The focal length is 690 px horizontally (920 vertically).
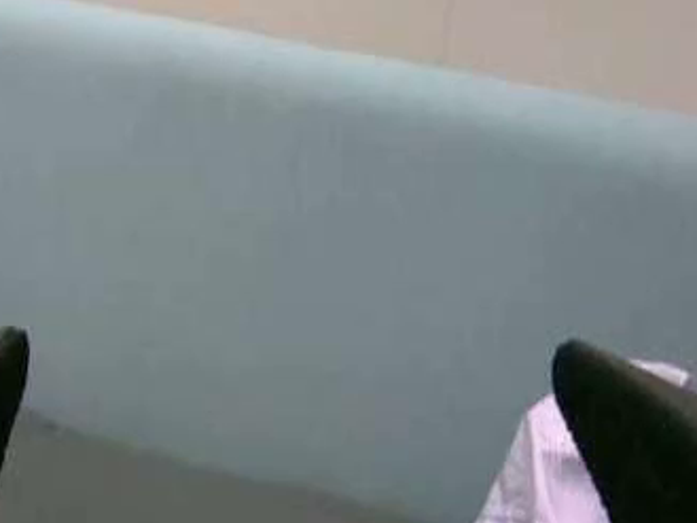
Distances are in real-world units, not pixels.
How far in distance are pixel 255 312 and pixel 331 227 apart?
0.113 metres

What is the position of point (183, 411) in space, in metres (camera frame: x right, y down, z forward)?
(-0.201, 0.137, 0.807)

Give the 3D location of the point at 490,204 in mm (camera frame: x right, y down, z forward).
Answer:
(143, -42, 754)

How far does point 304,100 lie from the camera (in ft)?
2.424

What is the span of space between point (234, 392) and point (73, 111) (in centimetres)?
30.3

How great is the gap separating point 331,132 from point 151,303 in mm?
254

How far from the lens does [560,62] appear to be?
79.2cm

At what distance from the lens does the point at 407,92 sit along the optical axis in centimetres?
75.0

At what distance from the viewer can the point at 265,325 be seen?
0.783 metres

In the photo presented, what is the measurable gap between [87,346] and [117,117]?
21.2 centimetres

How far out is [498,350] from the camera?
2.554 feet

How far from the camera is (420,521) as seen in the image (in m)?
0.762

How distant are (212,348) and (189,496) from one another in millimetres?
153

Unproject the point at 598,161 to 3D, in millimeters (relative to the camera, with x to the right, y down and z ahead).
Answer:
(243, -71, 743)

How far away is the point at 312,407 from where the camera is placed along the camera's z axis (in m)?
0.797

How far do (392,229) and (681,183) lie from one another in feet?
0.914

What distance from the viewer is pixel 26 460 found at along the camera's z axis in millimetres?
661

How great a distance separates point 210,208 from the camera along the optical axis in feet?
2.501
